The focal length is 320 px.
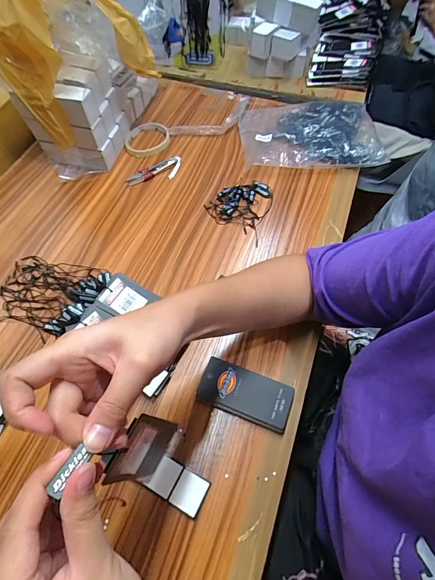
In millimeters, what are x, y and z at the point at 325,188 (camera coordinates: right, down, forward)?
(193, -181, 571)

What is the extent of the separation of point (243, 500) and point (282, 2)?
2.664 ft

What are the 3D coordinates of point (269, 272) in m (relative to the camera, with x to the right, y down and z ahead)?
(0.055, -0.018, 0.339)

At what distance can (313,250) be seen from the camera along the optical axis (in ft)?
1.218

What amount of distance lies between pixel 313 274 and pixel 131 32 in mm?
443

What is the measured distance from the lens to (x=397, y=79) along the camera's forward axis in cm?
104.7

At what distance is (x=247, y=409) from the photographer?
37.4cm

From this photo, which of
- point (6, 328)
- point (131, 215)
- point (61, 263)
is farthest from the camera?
point (131, 215)

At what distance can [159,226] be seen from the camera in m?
0.528

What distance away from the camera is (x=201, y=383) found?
38.9 cm

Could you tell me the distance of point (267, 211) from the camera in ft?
1.774

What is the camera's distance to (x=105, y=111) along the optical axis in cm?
54.4

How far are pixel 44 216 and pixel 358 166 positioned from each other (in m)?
0.547

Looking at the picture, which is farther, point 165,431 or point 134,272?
point 134,272

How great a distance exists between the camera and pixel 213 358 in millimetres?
405

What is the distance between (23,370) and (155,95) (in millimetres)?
697

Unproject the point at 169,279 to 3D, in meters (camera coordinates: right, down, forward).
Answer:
(-0.072, -0.016, 0.477)

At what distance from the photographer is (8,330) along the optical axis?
440 millimetres

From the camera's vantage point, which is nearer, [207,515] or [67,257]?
[207,515]

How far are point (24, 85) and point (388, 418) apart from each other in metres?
0.631

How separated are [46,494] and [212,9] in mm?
853

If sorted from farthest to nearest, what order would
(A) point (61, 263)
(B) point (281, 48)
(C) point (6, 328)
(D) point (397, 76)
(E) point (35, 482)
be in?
(D) point (397, 76) → (B) point (281, 48) → (A) point (61, 263) → (C) point (6, 328) → (E) point (35, 482)

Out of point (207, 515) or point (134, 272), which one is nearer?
point (207, 515)
